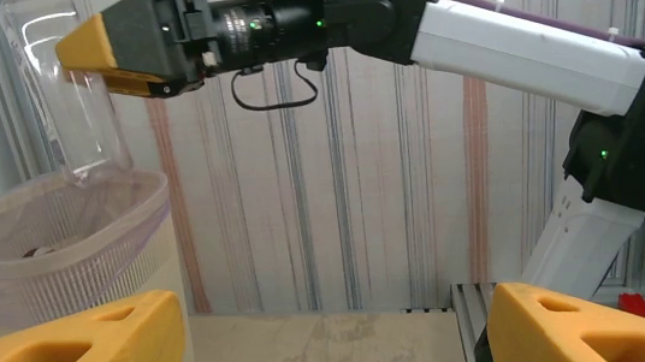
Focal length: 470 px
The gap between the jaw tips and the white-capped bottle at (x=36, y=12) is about 33.2 centimeters.
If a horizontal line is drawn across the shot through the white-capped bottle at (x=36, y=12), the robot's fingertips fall below it.
